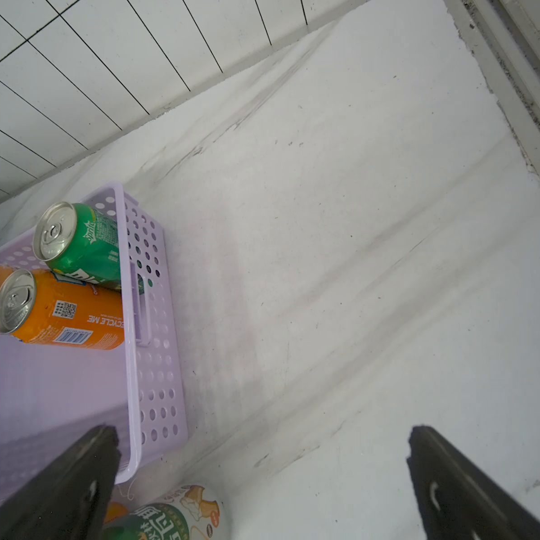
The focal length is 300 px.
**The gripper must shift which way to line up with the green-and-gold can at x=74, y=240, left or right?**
left

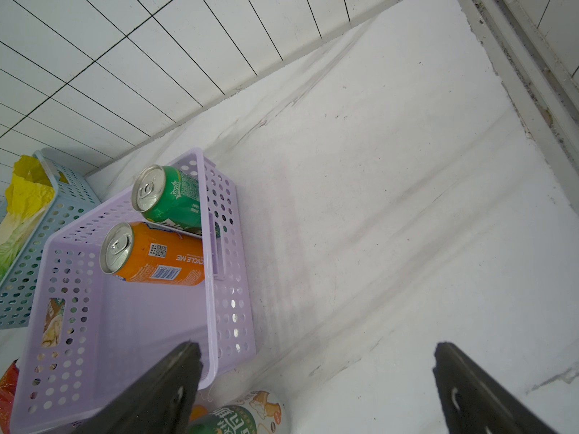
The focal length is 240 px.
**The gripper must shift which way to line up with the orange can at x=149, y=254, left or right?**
left

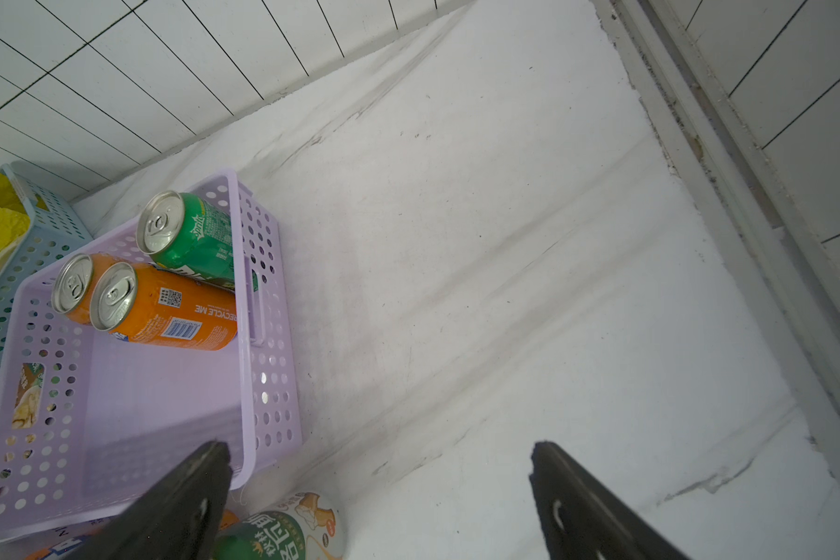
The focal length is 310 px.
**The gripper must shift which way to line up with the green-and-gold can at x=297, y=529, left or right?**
left

